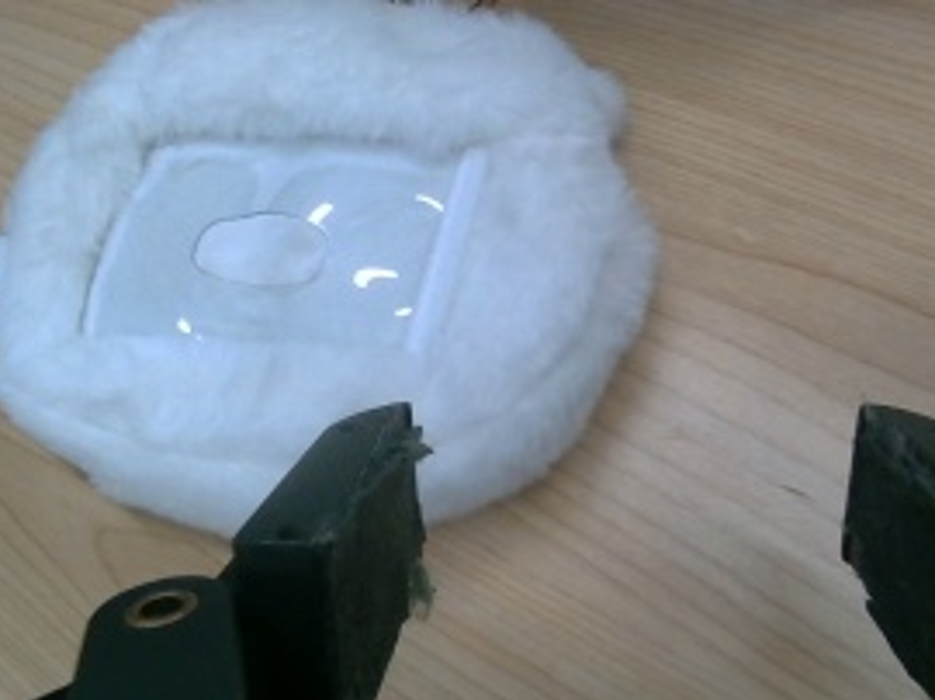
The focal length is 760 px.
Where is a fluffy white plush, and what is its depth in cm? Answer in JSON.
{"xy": [185, 417], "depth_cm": 14.6}
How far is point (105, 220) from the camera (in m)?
0.16
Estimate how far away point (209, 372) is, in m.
0.15
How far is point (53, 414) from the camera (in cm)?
15.4
